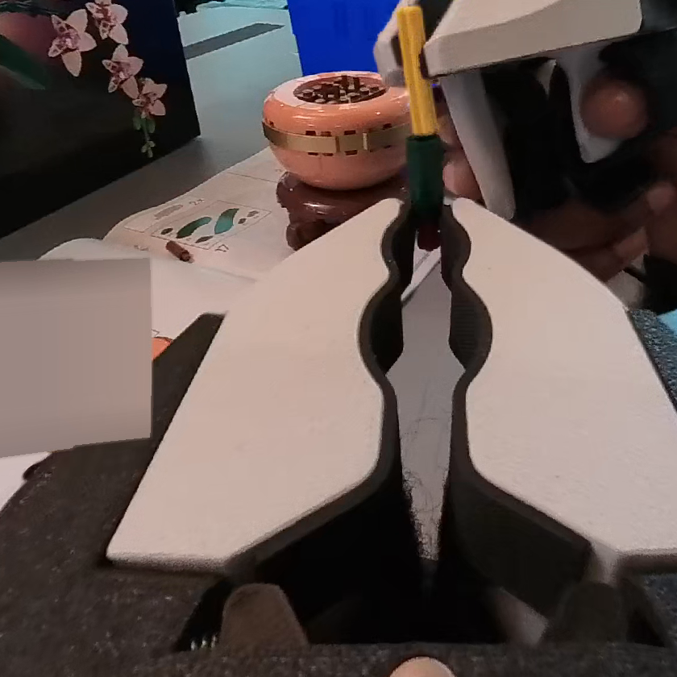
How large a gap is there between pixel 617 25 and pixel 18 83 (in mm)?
334

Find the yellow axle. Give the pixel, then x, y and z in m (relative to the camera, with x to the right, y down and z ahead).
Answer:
[417, 70], at (0.015, -0.051, 0.114)

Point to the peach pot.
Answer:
(334, 126)

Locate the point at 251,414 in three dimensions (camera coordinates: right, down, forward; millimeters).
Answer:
(-10, 8, 83)

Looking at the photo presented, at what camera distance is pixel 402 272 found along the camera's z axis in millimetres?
121

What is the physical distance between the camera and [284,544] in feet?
0.228

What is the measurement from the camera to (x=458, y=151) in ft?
0.555

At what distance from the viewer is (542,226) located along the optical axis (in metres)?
0.188

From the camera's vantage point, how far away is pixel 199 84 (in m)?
0.609

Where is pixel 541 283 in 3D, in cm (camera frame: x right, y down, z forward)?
(3.2, -0.9, 9.7)

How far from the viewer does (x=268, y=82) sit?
0.594m

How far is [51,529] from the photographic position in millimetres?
74

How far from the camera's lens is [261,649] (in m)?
0.058
